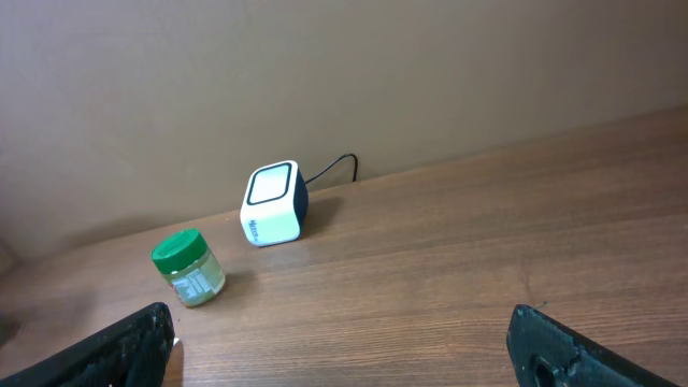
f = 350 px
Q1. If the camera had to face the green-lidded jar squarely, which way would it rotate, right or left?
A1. left

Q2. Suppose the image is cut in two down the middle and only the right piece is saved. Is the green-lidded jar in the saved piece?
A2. no

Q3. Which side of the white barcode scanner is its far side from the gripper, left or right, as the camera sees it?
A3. left

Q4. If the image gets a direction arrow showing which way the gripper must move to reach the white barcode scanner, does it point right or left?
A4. left

